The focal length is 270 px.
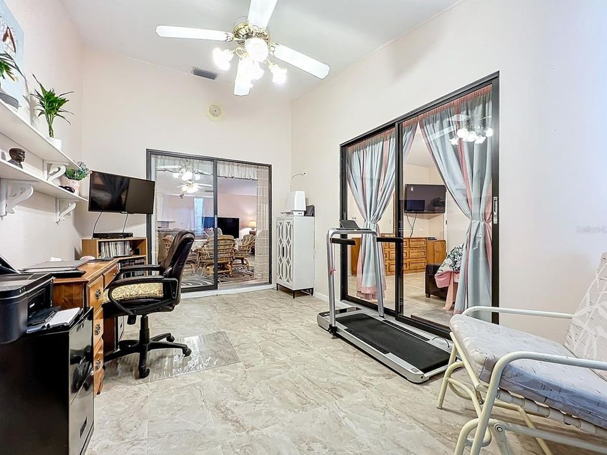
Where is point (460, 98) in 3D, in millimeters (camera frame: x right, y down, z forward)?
(1446, -1189, 2473)

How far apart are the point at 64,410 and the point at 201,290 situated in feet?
10.4

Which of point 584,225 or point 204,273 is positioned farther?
point 204,273

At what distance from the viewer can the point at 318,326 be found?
298 centimetres

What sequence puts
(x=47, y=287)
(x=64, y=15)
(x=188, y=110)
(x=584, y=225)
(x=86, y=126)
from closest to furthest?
(x=47, y=287) → (x=584, y=225) → (x=64, y=15) → (x=86, y=126) → (x=188, y=110)

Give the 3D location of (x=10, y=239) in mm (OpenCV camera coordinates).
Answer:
(-1832, 74, 1674)

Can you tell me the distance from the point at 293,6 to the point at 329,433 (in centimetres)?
346

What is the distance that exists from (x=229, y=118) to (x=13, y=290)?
3.96 metres

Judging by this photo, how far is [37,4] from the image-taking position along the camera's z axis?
6.84 ft

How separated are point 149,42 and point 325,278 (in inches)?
150

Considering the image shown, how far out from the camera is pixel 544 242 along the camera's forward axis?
1.88m

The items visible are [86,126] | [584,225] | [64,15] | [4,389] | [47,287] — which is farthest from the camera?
[86,126]

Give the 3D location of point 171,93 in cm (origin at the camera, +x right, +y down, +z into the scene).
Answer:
(-194, -198, 397)

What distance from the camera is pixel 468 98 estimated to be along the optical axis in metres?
2.43

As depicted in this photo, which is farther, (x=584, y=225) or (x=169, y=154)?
(x=169, y=154)

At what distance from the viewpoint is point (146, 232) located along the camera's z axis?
12.6ft

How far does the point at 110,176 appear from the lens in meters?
3.16

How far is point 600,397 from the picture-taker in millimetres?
997

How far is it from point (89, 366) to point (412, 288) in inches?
115

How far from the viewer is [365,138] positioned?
352 cm

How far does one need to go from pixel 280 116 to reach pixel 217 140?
1.27 m

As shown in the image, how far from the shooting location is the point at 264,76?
13.0 feet

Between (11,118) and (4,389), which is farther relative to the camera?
(11,118)
